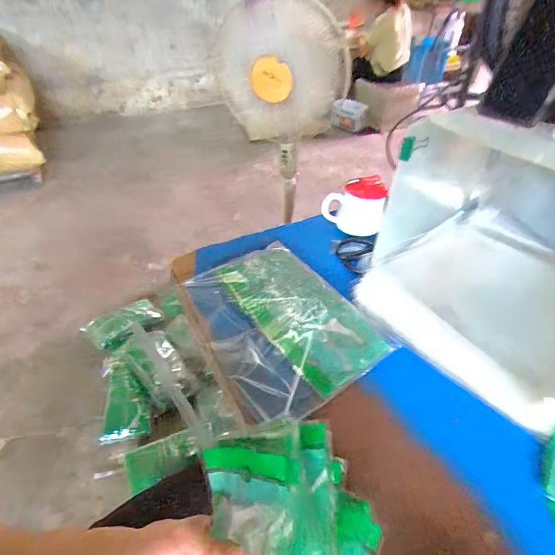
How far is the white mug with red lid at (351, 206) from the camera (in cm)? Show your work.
Edges: (321, 204), (385, 204)
Physical size ≈ 12.6 cm
Size in pixels = 385 - 321 = 64 px
Focal length ≈ 370 px
Depth = focal length · physical size / size in pixels = 370 · 12.6 / 64 = 72.8 cm
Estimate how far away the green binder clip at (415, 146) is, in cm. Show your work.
Edges: (398, 160), (428, 137)
Physical size ≈ 5.0 cm
Size in pixels = √((428 - 398)² + (160 - 137)²) = 38 px
Depth = focal length · physical size / size in pixels = 370 · 5.0 / 38 = 48.7 cm
